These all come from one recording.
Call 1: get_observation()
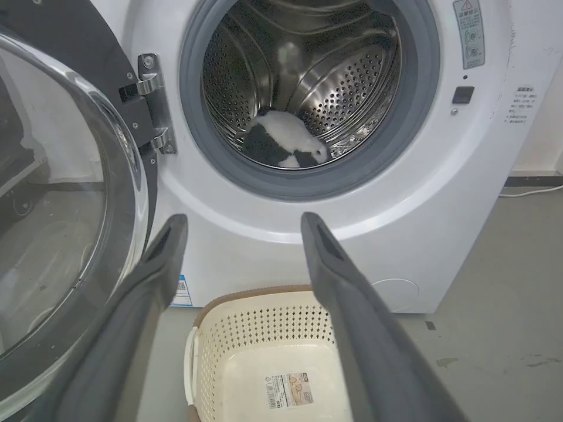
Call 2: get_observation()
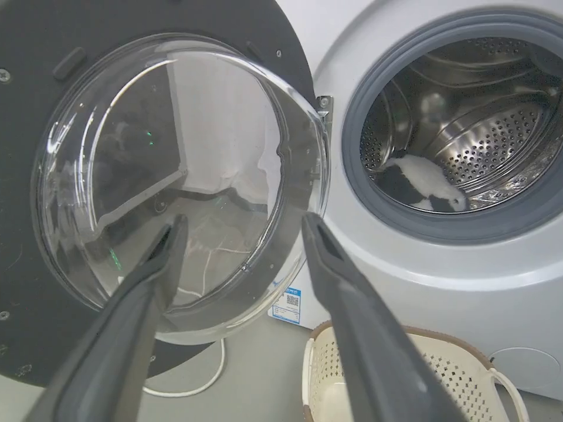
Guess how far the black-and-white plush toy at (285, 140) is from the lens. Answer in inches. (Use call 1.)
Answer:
around 24.5 inches
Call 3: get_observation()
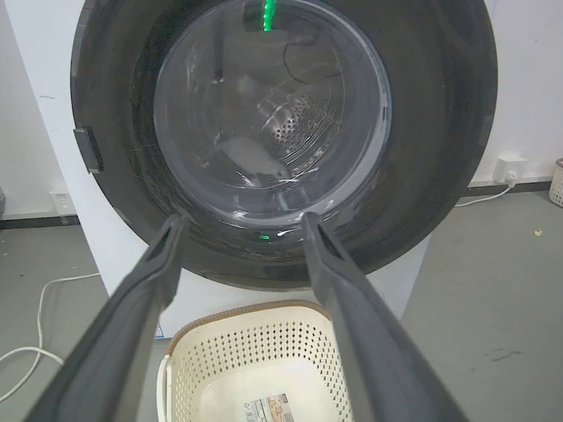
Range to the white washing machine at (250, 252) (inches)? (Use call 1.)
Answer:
around 20.7 inches
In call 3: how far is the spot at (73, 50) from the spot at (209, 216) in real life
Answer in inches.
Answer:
around 10.9 inches
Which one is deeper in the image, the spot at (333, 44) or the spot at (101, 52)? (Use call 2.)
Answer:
the spot at (333, 44)
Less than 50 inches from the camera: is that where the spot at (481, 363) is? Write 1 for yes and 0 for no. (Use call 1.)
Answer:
1
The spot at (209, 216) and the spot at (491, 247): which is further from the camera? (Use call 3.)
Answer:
the spot at (491, 247)
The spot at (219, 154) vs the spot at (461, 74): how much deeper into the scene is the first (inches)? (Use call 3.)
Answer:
around 4.5 inches
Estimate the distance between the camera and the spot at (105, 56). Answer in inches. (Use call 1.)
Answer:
around 10.6 inches
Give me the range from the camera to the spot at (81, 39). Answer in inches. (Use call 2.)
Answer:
around 7.1 inches
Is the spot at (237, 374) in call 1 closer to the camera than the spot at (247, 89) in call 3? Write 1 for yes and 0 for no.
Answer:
0
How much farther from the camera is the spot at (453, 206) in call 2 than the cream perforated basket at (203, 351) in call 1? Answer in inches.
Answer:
6.5 inches
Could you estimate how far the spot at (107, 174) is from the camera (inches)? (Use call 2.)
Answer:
around 8.5 inches
